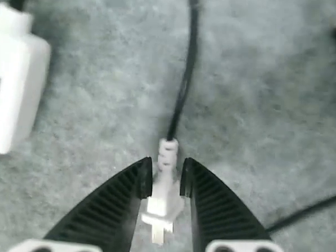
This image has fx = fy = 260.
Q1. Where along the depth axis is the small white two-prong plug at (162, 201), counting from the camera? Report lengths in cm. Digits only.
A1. 13

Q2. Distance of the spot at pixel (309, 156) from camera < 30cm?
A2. Yes.

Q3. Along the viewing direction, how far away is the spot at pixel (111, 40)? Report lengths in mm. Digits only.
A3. 114

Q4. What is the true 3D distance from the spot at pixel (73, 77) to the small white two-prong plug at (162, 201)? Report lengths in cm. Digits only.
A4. 7

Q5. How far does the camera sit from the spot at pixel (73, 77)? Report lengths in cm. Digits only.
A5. 12

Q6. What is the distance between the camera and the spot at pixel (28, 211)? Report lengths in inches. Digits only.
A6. 6

